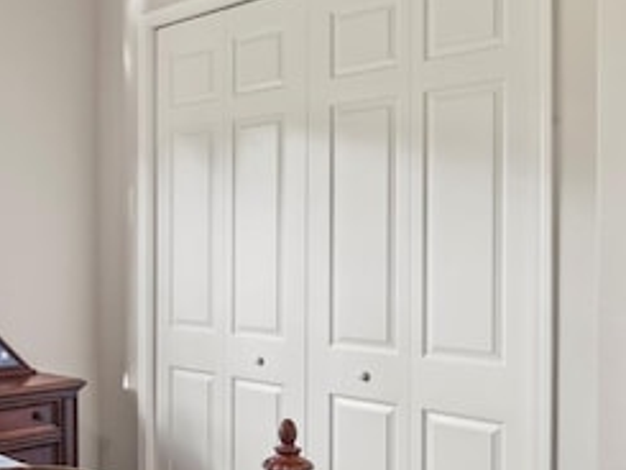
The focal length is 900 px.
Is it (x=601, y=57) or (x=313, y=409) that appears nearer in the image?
(x=601, y=57)

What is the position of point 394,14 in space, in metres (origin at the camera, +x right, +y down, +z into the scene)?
(0.25, -0.72, 3.06)

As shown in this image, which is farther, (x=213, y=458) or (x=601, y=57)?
(x=213, y=458)

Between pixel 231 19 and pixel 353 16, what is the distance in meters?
0.59

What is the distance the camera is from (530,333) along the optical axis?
2.75 meters

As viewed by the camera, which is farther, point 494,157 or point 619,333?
point 494,157

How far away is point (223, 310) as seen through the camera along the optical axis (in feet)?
11.7

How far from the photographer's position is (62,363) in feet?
12.5

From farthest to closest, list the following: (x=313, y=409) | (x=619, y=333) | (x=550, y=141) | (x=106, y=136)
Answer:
(x=106, y=136)
(x=313, y=409)
(x=550, y=141)
(x=619, y=333)

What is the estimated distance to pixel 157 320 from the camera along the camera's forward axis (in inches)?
150

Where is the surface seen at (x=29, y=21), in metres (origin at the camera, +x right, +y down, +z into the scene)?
(-1.21, -0.92, 3.68)

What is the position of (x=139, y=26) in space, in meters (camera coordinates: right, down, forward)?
(-0.75, -0.90, 3.80)

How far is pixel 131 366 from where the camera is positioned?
3.89 m

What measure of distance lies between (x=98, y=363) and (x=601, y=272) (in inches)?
96.4

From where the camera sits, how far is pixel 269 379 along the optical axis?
3.41 meters

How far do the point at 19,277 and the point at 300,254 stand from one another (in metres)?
1.22

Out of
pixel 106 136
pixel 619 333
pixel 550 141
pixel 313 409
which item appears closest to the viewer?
pixel 619 333

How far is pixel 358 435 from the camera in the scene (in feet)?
10.3

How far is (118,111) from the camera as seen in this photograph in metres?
3.90

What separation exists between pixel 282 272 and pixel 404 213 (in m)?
0.57

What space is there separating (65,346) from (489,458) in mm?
1871

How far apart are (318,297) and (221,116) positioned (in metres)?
0.84

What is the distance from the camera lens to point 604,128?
85.9 inches
